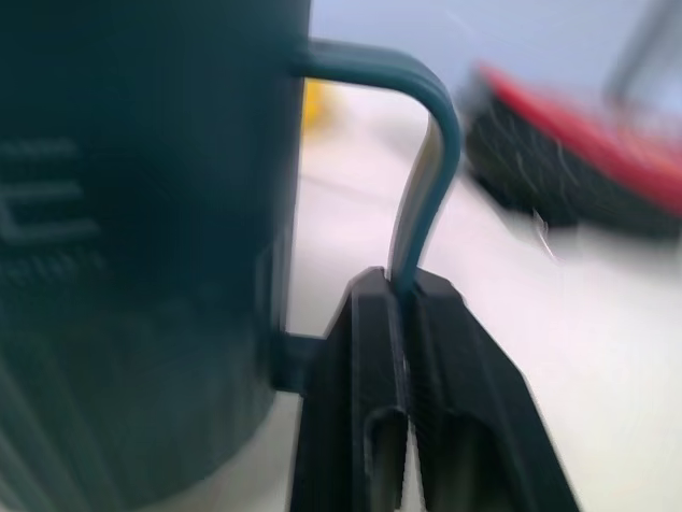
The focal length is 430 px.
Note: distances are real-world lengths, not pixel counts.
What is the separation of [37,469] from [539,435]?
0.084 m

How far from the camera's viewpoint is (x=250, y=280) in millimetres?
72

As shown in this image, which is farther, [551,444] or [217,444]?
[217,444]

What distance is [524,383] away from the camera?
6.3 cm

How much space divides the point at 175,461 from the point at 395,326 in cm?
5.3

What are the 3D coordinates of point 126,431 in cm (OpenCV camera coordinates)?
(-3.8, 3.1, 7.4)

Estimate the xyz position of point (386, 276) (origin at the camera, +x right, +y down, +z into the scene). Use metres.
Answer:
(0.009, 0.004, 0.086)

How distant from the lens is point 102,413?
2.76 inches

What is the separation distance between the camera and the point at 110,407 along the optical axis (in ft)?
0.229

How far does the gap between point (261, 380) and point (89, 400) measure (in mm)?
33

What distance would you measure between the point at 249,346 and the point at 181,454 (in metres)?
0.027

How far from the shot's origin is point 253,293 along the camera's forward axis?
7.4 cm

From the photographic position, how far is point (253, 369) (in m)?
0.085

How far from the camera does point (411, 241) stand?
7.7 cm

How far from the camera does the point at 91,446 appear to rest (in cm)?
7.3

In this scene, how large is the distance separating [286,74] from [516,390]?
0.059m

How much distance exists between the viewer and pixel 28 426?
6.8 cm

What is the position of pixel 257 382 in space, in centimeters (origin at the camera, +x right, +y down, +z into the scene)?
(-1.8, 2.7, 8.9)
